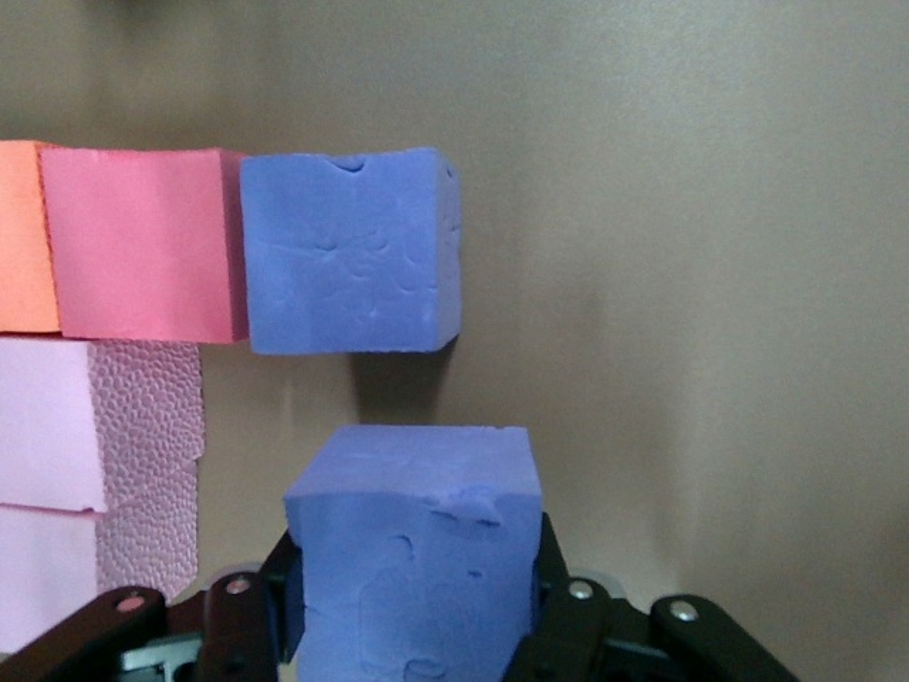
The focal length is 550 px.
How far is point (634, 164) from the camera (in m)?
0.202
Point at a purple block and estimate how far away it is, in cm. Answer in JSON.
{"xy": [416, 570], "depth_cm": 13.0}
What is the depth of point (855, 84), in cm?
18.8
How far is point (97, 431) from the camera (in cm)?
18.3
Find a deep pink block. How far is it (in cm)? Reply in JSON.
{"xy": [135, 242], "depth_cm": 16.9}
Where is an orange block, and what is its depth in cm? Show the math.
Pixel: (22, 235)
Endpoints: (29, 141), (29, 331)
Span in pixels = 331 - 141 = 190 px
Physical span ≈ 6.0 cm
Distance from the camera = focal length × physical span / span in pixels = 550 × 6.0 / 190 = 17.4 cm
